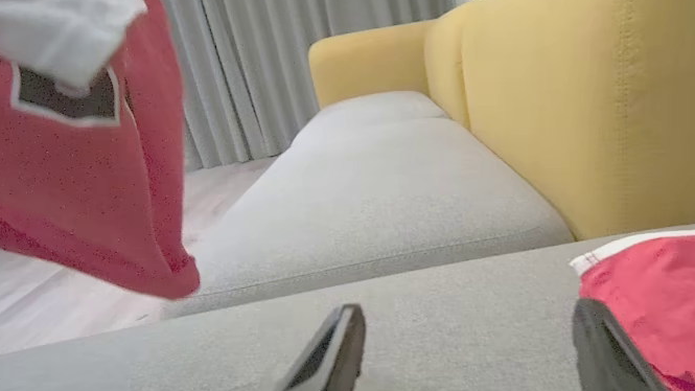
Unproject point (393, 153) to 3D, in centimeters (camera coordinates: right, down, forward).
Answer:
(10.0, -8.9, 113.7)

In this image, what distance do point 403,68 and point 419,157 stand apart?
1.90 metres

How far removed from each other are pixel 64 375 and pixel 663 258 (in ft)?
1.49

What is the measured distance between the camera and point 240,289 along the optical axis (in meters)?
0.68

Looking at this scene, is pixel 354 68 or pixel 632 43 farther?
pixel 354 68

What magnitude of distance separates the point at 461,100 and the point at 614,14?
3.879 ft

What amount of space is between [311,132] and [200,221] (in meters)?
0.93

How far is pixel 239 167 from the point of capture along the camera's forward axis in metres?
3.70

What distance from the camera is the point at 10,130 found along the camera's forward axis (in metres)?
0.24

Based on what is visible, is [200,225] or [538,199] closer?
[538,199]

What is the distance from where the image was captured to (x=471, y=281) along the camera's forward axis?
424 millimetres

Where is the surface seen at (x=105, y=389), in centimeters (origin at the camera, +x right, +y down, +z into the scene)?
(-16.9, 13.8, 38.9)

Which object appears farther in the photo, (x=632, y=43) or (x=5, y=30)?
(x=632, y=43)

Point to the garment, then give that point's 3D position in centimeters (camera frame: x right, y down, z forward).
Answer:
(32, 164), at (-12.6, -1.1, 24.5)

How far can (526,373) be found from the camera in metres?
0.28

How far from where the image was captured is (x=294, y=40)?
3770 mm

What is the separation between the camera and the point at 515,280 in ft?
1.33

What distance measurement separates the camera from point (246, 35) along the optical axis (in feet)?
12.41
